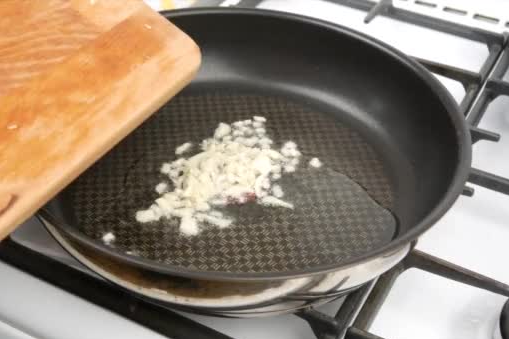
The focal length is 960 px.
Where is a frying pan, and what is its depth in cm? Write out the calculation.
Location: (333, 203)
Opposite edges: (63, 245), (453, 104)
Span in pixels = √((453 − 63)² + (245 − 104)²) = 415 px
Actual span ≈ 26.0 cm
Depth = focal length × actual span / span in pixels = 960 × 26.0 / 415 = 60.1 cm
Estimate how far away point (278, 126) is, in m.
0.65
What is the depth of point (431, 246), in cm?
56.2
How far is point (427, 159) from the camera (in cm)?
60.3
